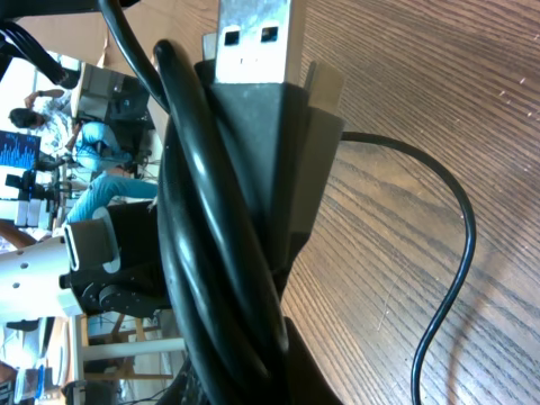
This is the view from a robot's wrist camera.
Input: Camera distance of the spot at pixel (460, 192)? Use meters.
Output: 0.221 m
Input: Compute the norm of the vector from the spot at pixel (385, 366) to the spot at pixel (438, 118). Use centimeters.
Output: 17.0 cm
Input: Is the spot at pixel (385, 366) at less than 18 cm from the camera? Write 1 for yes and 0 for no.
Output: 0
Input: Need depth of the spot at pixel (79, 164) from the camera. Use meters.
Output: 3.374 m
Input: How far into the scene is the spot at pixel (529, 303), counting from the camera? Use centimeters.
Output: 18.7 cm
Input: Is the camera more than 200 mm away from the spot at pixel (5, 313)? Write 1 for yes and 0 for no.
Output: 1
